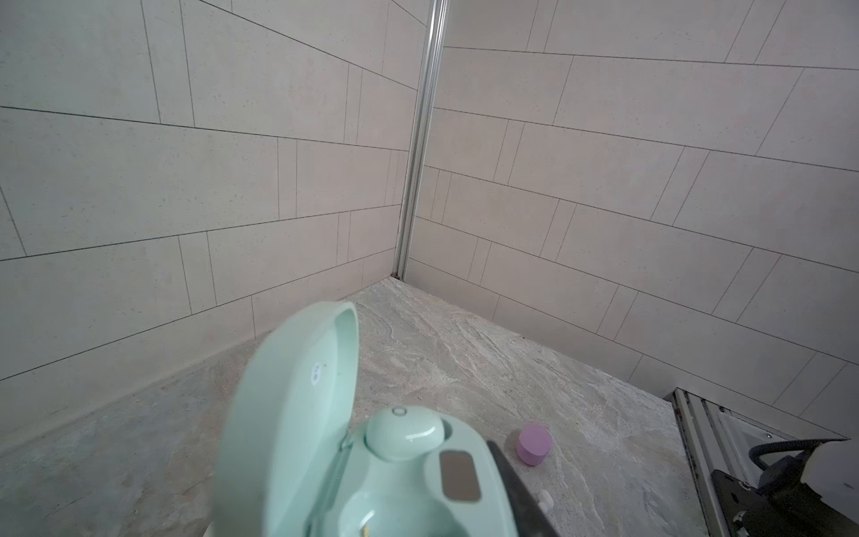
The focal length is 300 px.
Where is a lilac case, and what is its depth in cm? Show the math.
Position in the image: (534, 443)
Edges: (523, 463), (542, 426)
Span in pixels = √((542 - 523)² + (463 - 426)²) = 42 px
Real span ≈ 5.8 cm
Depth = focal length × real span / span in pixels = 300 × 5.8 / 42 = 41.4 cm
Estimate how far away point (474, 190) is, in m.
0.767
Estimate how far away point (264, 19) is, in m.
0.418
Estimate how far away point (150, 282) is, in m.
0.413
